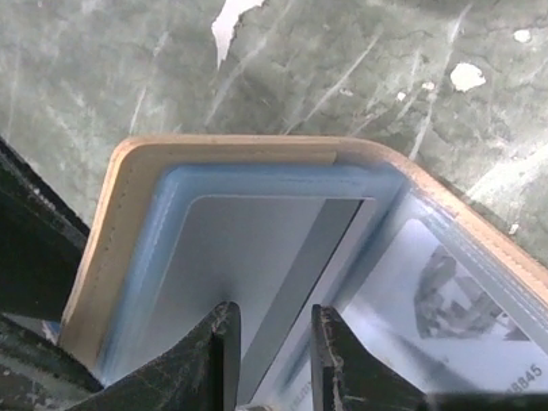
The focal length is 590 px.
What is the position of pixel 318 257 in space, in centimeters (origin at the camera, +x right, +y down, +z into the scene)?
(1.3, 1.5, 16.2)

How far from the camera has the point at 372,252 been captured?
0.17 m

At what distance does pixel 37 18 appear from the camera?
11.14 inches

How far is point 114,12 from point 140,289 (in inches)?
5.74

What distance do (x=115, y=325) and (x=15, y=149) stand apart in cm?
21.4

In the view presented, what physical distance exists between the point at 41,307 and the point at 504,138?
125 millimetres

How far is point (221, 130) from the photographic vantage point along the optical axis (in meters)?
0.20

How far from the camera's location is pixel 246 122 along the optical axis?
0.20 metres

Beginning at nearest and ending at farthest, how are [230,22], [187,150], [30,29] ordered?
[187,150]
[230,22]
[30,29]

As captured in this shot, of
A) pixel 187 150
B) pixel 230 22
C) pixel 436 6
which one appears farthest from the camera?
pixel 230 22

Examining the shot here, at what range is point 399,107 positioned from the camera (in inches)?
6.13

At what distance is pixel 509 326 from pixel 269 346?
0.240 feet

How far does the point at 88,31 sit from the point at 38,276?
0.455ft

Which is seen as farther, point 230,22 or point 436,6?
point 230,22

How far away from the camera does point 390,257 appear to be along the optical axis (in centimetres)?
16.2

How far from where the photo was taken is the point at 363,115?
16.4 centimetres

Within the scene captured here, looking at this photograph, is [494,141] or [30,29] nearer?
[494,141]

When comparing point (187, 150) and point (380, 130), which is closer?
point (187, 150)

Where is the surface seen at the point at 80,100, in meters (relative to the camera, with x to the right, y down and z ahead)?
(-0.085, -0.046, 0.267)

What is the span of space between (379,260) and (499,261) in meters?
0.04

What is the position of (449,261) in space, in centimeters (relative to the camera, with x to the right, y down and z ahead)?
(4.6, 1.5, 15.1)

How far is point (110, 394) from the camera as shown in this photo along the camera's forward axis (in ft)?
0.29

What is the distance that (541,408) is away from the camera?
32 mm
